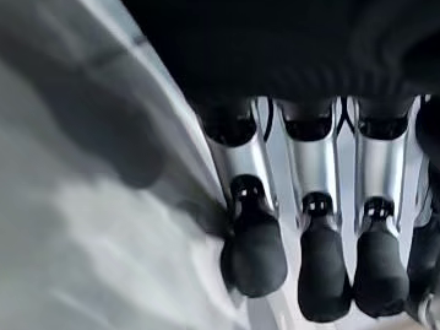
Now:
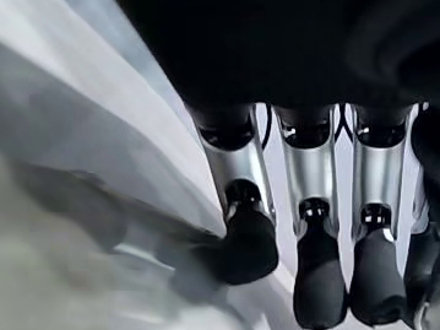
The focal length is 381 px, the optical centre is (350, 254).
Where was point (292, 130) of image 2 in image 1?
on the gripper
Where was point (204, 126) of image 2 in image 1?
on the gripper
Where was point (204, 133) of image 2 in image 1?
on the gripper
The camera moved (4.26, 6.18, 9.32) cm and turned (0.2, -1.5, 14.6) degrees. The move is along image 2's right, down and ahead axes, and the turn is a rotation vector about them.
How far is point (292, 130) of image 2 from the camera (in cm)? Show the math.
Match in image 1: it moves with the camera, so can't triangulate
Depth ≈ 11.8 cm
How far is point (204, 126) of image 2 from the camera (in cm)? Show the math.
Match in image 1: it moves with the camera, so can't triangulate
Depth ≈ 10.8 cm
